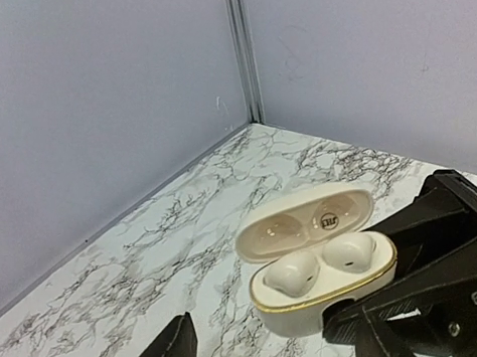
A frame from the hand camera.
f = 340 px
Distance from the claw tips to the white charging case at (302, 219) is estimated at 4.1 centimeters.
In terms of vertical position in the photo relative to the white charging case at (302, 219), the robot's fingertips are further down.
